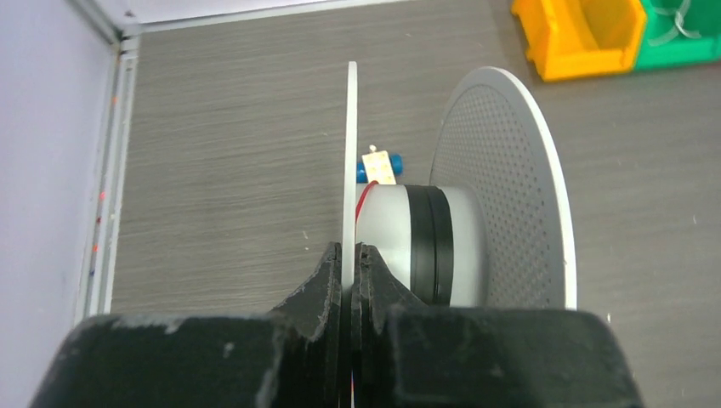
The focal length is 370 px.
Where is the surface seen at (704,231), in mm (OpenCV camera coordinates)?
(421, 33, 445)

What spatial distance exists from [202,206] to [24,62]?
0.28 meters

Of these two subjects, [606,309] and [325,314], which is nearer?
[325,314]

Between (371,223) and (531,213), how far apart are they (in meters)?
0.07

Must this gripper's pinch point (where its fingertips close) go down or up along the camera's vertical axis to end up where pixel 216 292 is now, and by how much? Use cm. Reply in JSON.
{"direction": "down", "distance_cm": 8.8}

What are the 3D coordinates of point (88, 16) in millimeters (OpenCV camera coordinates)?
(-416, -289, 557)

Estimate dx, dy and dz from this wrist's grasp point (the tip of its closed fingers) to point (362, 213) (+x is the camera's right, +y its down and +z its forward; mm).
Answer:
(4, -14, 22)

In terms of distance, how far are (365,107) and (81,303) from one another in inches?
18.02

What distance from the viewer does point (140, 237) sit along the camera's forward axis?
0.47m

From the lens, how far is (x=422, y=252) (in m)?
0.16

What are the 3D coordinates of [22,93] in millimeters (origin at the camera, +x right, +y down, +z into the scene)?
(-410, -136, 442)

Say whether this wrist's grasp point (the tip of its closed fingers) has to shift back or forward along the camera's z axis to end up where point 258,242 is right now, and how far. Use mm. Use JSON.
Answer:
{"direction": "forward", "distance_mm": 312}

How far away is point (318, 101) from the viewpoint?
52.7cm

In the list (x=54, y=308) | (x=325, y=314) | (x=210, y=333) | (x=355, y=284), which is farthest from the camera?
(x=54, y=308)

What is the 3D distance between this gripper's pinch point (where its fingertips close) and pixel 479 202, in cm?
6.7

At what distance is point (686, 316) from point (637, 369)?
0.09 meters

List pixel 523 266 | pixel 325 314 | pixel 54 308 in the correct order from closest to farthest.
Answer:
1. pixel 325 314
2. pixel 523 266
3. pixel 54 308

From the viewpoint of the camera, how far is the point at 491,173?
163 mm

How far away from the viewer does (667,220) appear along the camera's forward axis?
451mm

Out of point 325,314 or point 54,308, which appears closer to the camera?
point 325,314

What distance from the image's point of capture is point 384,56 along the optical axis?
0.55 m

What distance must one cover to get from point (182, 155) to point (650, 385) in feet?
2.06

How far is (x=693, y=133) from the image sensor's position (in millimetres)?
489

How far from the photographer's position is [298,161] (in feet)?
1.63

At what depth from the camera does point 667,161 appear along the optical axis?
1.564 feet

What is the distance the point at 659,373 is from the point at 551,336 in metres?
0.51

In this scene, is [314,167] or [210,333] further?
[314,167]
